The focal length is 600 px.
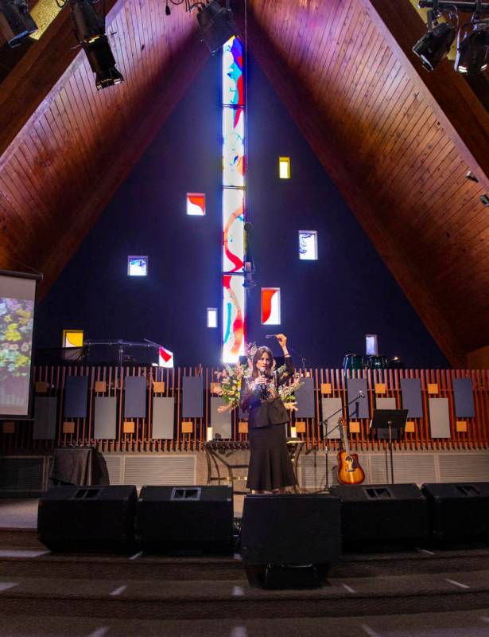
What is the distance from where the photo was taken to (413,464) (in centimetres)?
862

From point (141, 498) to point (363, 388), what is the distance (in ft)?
17.9

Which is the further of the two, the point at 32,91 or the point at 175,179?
the point at 175,179

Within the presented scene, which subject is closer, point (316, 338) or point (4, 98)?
point (4, 98)

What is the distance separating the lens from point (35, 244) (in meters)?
9.70

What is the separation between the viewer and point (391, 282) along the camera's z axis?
36.8ft

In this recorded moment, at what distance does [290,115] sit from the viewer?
11656mm

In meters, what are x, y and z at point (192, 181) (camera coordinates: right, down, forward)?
(-0.99, -2.59, 11.26)

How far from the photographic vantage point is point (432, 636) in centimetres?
285

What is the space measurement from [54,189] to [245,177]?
149 inches

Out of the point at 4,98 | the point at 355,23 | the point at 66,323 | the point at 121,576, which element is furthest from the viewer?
the point at 66,323

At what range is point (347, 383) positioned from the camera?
885 cm

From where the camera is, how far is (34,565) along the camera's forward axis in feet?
12.4

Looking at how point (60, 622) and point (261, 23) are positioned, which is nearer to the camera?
point (60, 622)

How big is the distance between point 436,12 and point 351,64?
389 centimetres

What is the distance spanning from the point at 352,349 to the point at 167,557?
7.52m

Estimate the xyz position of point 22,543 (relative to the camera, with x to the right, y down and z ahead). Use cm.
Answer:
(-160, 162, 430)

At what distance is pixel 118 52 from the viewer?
8445 mm

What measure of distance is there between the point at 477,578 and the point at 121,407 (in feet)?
18.9

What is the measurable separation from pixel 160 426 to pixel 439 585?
544 centimetres

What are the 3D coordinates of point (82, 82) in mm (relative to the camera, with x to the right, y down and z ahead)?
(-2163, -3144, 7949)

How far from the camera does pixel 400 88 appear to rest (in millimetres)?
8359

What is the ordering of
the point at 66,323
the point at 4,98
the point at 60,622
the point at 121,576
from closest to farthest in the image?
the point at 60,622 < the point at 121,576 < the point at 4,98 < the point at 66,323
